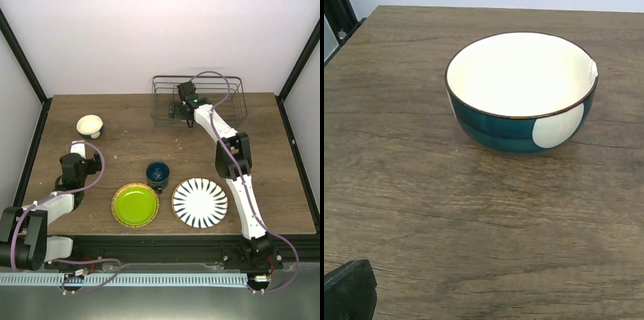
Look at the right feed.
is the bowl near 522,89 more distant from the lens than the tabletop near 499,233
Yes
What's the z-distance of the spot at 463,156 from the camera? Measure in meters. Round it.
0.27 meters
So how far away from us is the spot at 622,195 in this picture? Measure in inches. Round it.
9 inches
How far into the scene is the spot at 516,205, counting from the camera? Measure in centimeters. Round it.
23 centimeters
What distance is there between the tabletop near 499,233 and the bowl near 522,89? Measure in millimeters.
134 millimeters
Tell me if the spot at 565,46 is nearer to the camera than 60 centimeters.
Yes
